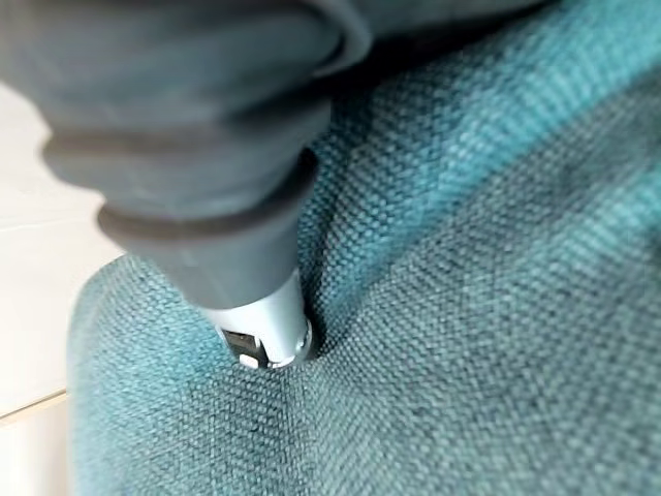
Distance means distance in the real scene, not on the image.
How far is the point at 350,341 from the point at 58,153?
70 mm

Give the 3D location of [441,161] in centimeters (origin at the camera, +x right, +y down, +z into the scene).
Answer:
(2.7, -2.2, 7.1)

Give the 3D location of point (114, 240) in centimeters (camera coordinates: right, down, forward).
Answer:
(-3.8, -0.5, 6.1)

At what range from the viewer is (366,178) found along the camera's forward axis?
0.082 metres

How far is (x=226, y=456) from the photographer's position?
0.097 m

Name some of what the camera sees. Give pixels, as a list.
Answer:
- cushion [466, 309]

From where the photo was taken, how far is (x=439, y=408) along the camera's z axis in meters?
0.067

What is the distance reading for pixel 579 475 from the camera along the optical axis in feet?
0.197

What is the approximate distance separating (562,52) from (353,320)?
0.068 m

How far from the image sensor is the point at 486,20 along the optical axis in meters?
0.065

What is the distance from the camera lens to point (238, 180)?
44 mm

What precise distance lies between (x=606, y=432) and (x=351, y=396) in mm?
48

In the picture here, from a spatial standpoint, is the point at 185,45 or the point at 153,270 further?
the point at 153,270

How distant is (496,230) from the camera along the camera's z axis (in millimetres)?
63

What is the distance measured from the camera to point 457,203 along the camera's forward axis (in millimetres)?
71

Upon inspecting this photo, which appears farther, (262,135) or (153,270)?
(153,270)

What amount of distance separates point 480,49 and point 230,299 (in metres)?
0.070
